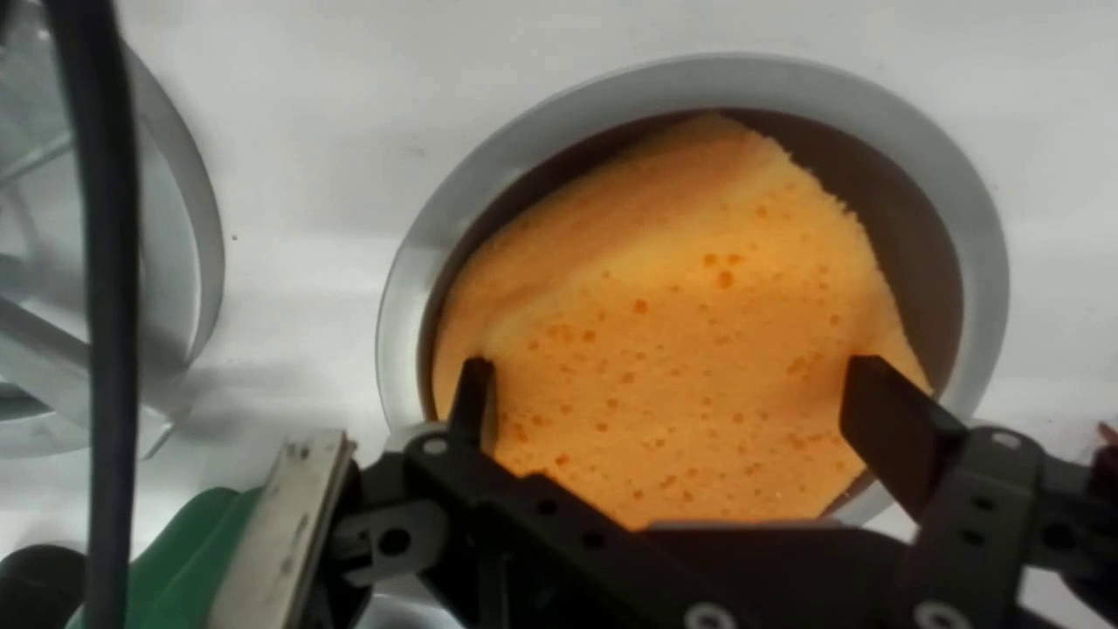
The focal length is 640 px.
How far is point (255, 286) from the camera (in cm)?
16.1
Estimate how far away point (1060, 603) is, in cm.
22.3
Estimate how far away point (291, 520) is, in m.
0.09
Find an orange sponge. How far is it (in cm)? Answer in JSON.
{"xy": [669, 304], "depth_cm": 14.4}
